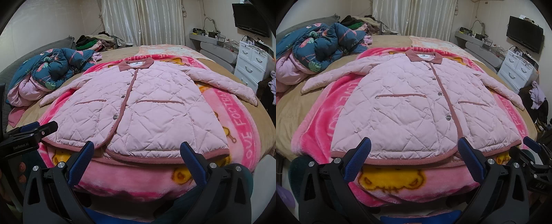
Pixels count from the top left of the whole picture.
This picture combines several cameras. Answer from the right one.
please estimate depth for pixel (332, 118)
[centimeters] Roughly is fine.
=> 24 cm
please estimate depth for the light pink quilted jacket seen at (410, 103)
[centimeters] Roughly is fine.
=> 27 cm
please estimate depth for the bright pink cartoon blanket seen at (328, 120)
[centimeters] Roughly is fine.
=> 23 cm
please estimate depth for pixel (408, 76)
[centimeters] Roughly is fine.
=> 38 cm
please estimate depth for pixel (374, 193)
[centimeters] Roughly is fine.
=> 16 cm
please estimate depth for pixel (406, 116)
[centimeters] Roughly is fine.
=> 24 cm
